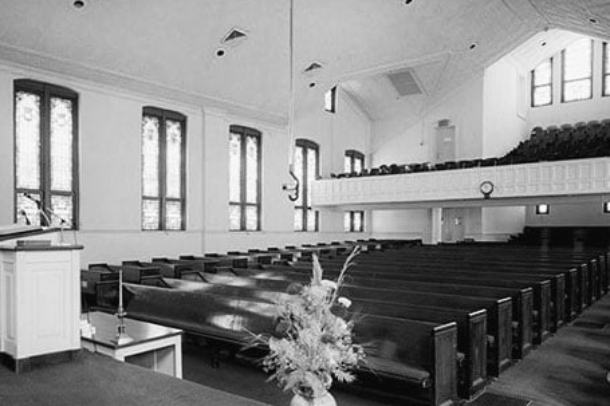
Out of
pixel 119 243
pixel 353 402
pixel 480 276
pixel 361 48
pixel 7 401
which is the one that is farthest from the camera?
pixel 361 48

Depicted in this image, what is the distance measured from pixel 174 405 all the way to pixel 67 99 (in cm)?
946

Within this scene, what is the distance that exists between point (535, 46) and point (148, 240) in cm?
1466

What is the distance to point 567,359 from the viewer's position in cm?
524

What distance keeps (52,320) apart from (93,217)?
795cm

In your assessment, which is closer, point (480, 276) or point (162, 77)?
point (480, 276)

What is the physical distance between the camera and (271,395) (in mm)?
4204

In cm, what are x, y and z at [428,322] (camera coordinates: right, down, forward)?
(103, 100, 428)

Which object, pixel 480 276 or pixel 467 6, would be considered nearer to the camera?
pixel 480 276

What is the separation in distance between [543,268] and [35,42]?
9.25 metres

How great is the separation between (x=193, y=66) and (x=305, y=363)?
9.77 metres

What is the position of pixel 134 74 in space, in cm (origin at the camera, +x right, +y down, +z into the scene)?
(-361, -271, 1100)

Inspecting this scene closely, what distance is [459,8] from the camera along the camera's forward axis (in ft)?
42.8

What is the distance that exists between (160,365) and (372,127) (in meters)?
16.2

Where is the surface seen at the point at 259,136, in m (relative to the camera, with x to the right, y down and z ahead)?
(-1.31, -1.90, 14.80)

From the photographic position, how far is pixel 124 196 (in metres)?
11.2

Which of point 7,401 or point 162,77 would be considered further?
point 162,77

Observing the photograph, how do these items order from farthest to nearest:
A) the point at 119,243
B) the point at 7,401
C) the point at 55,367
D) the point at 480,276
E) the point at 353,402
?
the point at 119,243 → the point at 480,276 → the point at 353,402 → the point at 55,367 → the point at 7,401

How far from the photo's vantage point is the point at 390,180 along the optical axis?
1511 cm

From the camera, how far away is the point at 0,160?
9.26 meters

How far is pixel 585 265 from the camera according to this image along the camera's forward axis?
26.2 ft

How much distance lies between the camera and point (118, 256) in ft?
36.1

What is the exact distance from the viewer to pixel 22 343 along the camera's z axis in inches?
120
